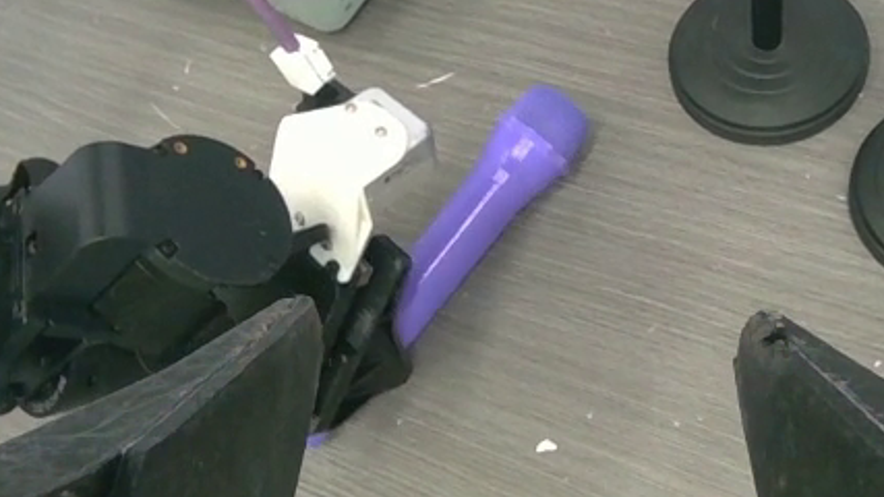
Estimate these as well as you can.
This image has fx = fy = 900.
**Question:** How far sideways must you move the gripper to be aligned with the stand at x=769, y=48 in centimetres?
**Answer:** 13.1 right

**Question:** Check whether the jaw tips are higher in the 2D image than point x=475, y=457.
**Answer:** yes

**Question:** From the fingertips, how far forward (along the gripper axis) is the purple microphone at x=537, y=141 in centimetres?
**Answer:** 25.5

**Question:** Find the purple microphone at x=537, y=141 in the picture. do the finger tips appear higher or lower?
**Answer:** lower

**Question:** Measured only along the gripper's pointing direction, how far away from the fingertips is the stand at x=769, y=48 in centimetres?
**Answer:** 31.1

